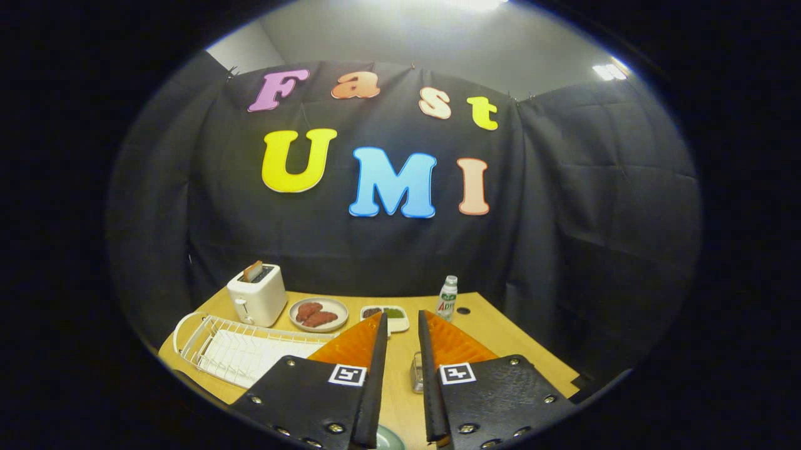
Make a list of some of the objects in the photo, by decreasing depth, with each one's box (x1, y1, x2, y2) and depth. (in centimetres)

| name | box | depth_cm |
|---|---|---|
| blue letter M | [349, 147, 436, 218] | 75.4 |
| yellow letter U | [262, 129, 337, 192] | 65.0 |
| round white plate | [289, 297, 349, 332] | 64.5 |
| white bottle | [435, 275, 457, 322] | 58.3 |
| round white plate | [359, 305, 410, 333] | 57.1 |
| reddish-brown food piece | [296, 302, 323, 322] | 56.7 |
| reddish-brown food piece | [302, 311, 338, 328] | 55.0 |
| bread slice | [243, 260, 263, 282] | 48.3 |
| white toaster | [227, 264, 287, 327] | 42.1 |

